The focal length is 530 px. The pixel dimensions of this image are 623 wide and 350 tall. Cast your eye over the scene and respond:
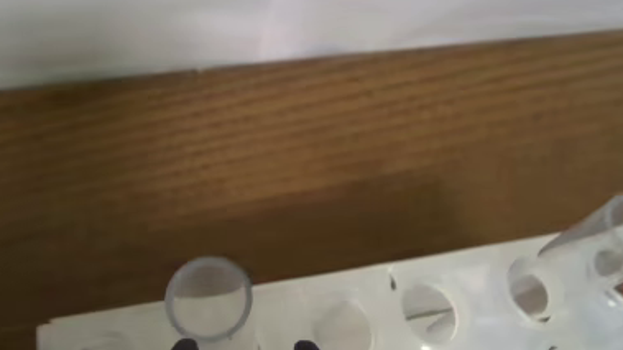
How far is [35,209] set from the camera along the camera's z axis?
0.748 ft

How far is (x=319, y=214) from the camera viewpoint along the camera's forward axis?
0.845 feet

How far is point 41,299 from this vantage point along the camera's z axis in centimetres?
21.1

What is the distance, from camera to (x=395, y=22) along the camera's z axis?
0.970ft

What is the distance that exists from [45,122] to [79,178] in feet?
0.120

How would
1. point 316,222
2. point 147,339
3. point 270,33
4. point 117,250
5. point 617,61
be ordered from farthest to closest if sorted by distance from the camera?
point 617,61 → point 270,33 → point 316,222 → point 117,250 → point 147,339

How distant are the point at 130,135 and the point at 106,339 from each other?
150 millimetres

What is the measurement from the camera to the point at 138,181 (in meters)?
0.245

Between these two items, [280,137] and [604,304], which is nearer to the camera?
[604,304]

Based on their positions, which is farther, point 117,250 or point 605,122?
point 605,122

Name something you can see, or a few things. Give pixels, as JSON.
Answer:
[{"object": "tilted tube", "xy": [615, 232]}]

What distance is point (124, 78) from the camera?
27.0 cm

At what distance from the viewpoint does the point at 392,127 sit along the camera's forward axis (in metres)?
0.291

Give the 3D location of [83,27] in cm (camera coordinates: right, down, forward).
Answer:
(-10.6, -6.9, 23.6)

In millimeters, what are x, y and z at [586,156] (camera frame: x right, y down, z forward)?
(147, -10, 309)

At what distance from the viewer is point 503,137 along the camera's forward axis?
0.996ft

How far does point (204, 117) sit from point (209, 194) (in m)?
0.044

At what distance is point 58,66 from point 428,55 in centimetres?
20.6
